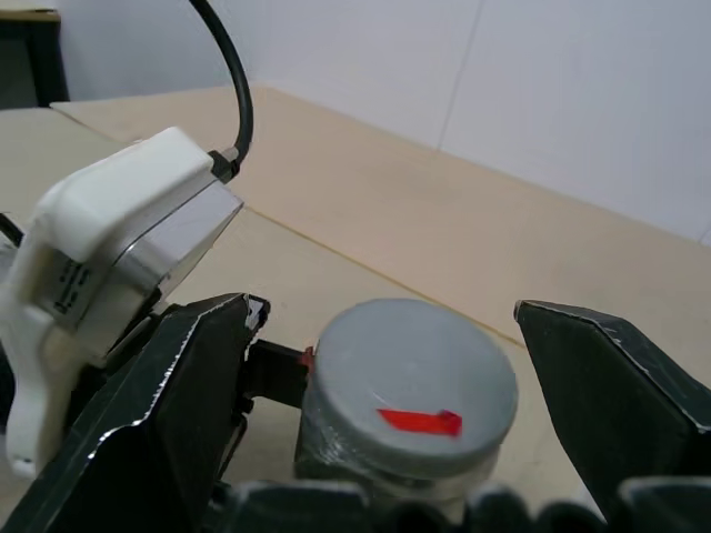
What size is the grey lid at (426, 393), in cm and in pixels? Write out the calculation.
Real size ≈ 5.0 cm
Edges: (315, 356), (511, 422)
Size in the image = √((511 − 315)² + (422 − 356)²) = 207 px
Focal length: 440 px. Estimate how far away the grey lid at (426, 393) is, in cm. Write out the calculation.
Depth = focal length × real size ÷ size in the image = 440 × 5.0 ÷ 207 = 10.6 cm
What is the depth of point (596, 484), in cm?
7.3
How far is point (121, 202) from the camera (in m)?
0.09
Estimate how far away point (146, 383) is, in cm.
6.2
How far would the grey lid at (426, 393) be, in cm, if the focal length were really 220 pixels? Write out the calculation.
Depth = focal length × real size ÷ size in the image = 220 × 5.0 ÷ 207 = 5.3 cm
